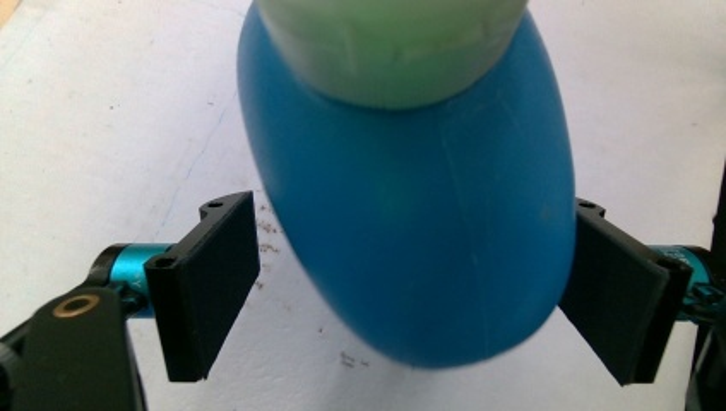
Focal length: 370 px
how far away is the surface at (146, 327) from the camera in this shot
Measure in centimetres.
21.1 cm
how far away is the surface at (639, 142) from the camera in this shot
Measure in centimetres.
22.4 cm
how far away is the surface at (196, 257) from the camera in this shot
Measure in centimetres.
7.4 cm
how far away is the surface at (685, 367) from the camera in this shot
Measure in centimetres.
18.7 cm
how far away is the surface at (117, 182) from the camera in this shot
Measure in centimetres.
24.0 cm
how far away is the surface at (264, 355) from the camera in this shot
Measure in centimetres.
20.2 cm
